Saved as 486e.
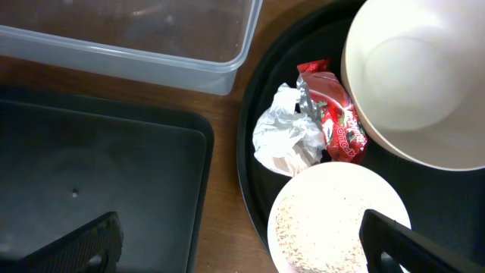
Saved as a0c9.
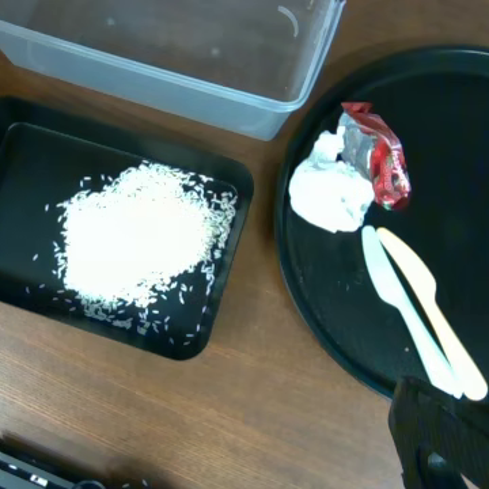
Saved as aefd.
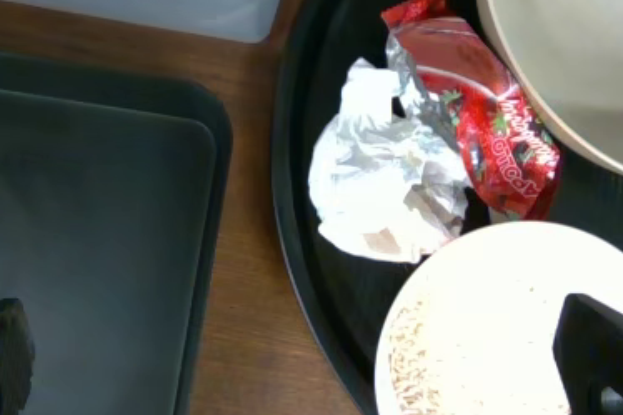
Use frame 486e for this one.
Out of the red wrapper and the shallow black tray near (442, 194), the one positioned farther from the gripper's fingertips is the shallow black tray.
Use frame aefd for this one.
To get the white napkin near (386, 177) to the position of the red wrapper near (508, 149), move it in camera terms 0.056 m to the right, 0.012 m up and 0.009 m forward.
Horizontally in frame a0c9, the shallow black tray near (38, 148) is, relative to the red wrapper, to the left.
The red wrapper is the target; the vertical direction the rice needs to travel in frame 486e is up.
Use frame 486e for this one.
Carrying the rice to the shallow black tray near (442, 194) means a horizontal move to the right in the frame.
